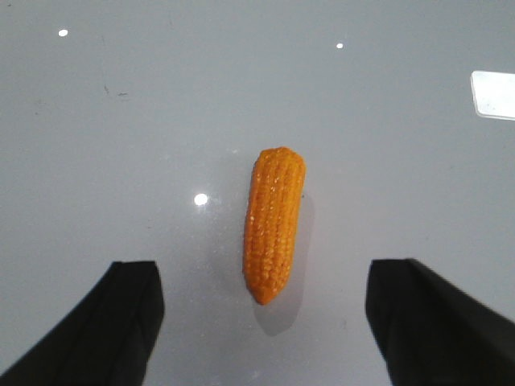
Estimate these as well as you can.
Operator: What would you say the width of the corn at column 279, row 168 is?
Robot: About 1.6in.
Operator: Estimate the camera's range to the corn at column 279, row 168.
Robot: About 13.0in.
